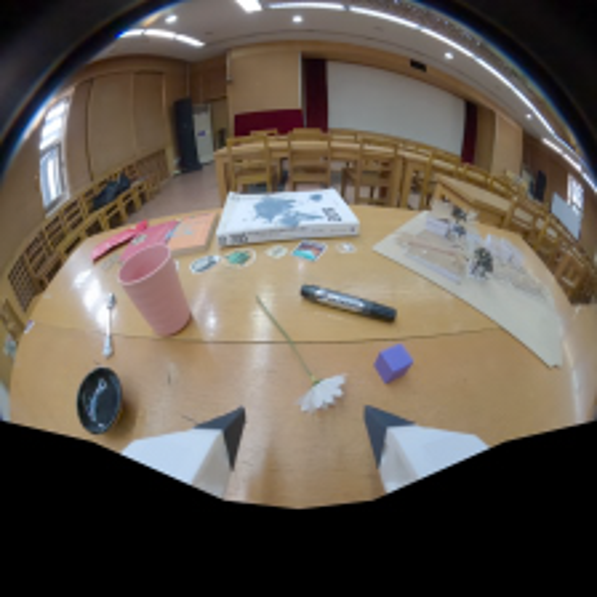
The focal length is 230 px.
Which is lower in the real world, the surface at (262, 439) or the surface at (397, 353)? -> the surface at (262, 439)
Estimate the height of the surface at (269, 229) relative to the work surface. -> 0.03 m
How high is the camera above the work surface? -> 0.23 m
